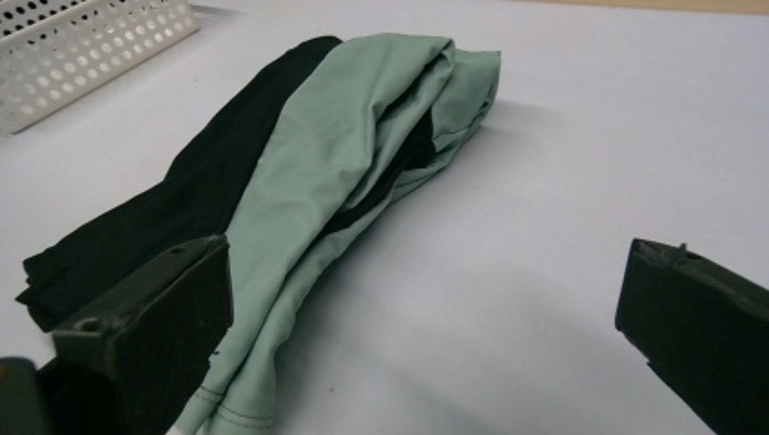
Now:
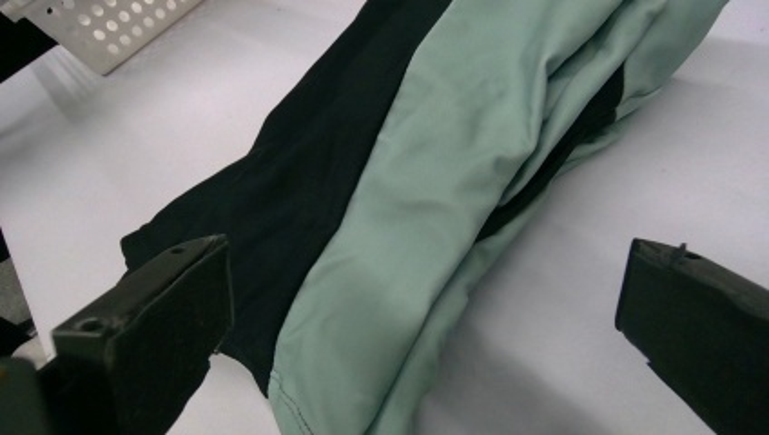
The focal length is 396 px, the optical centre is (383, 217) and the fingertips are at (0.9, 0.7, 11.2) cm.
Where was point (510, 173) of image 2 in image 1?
[352, 181]
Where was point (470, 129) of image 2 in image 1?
[326, 154]
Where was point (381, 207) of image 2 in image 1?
[258, 210]
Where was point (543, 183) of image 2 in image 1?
[384, 193]
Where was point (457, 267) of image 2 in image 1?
[310, 244]
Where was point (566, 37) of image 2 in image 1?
[385, 90]
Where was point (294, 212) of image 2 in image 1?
[190, 222]
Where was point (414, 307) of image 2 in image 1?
[275, 273]
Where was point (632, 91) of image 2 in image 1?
[439, 128]
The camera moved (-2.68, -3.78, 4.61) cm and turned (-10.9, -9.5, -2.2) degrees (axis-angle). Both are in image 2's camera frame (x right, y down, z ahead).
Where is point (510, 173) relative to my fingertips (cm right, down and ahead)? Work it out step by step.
Same point in image 1: (352, 181)
Lens distortion: small
With the camera's turn undone = (352, 181) rotated by (10.9, 9.5, 2.2) degrees = (421, 103)
Disparity in x = 421 - 510 = -89 px
Pixels from centre = 421 - 383 = 38 px
Depth = (focal length × move right - pixels from centre × move ahead) / disparity = (396 × (-2.68) - 38 × 4.61) / (-89) = (-1061.28 - 175.18) / (-89) = -1236.46 / (-89) = 13.9 cm
Right of the camera = (x - centre x) × depth / focal length = (510 - 383) × 13.9 / 396 = 4.5 cm
Down from the camera = (y - centre y) × depth / focal length = (173 - 217) × 13.9 / 396 = -1.5 cm
Offset = (right, down, depth) - fingertips = (4.5, -1.5, 13.9) - (0.9, 0.7, 11.2) = (3.6, -2.2, 2.7) cm
Is that point where the fingertips would close? no
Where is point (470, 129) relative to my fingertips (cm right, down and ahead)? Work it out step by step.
Same point in image 1: (326, 154)
Lens distortion: small
With the camera's turn undone = (326, 154) rotated by (10.9, 9.5, 2.2) degrees = (395, 73)
Disparity in x = 395 - 470 = -75 px
Pixels from centre = 395 - 383 = 12 px
Depth = (focal length × move right - pixels from centre × move ahead) / disparity = (396 × (-2.68) - 12 × 4.61) / (-75) = (-1061.28 - 55.32) / (-75) = -1116.6 / (-75) = 14.9 cm
Right of the camera = (x - centre x) × depth / focal length = (470 - 383) × 14.9 / 396 = 3.3 cm
Down from the camera = (y - centre y) × depth / focal length = (129 - 217) × 14.9 / 396 = -3.3 cm
Offset = (right, down, depth) - fingertips = (3.3, -3.3, 14.9) - (0.9, 0.7, 11.2) = (2.4, -4.0, 3.7) cm
Is that point where the fingertips would close? no
